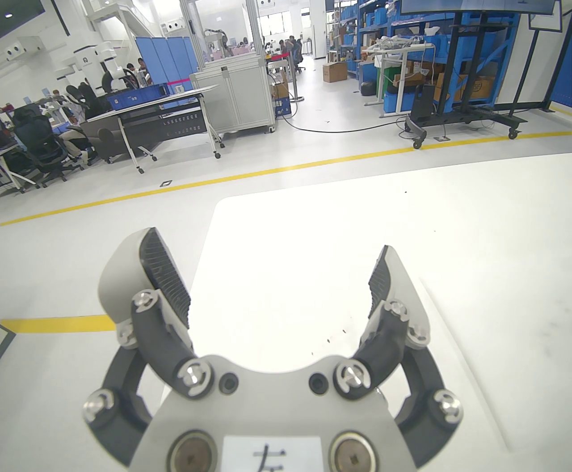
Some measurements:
the bare table at (x=313, y=224) distance from viewpoint: 0.41 m
extra camera distance the spot at pixel (x=71, y=144) compared to the spot at pixel (x=491, y=110): 1.03 m
camera-to-spot at pixel (x=365, y=99) distance: 3.28 m
proximity winner the spot at pixel (x=69, y=431) vs the spot at pixel (x=496, y=93): The spot at pixel (x=69, y=431)
the spot at pixel (x=469, y=377) z distance from camera: 0.21 m
depth of the spot at pixel (x=216, y=107): 2.62 m
the spot at pixel (x=69, y=431) to the bare table at (x=313, y=224) straight line: 1.33 m
